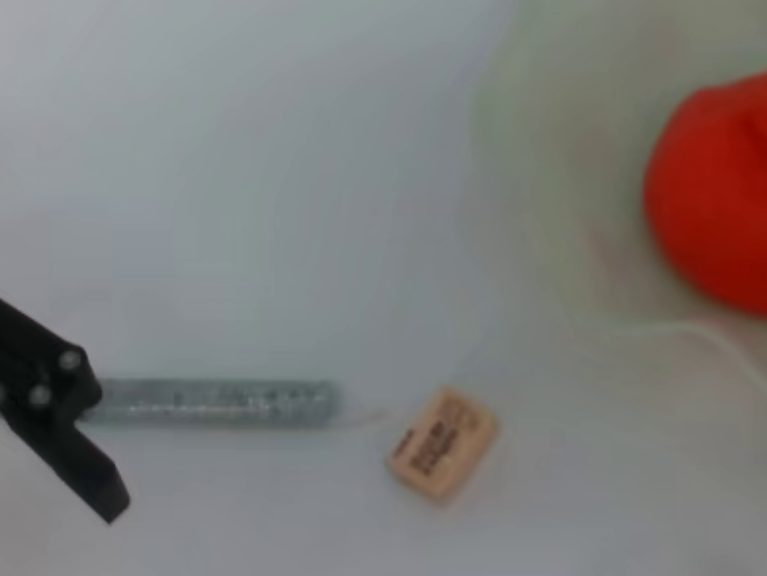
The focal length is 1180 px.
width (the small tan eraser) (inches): 1
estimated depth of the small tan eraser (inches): 14
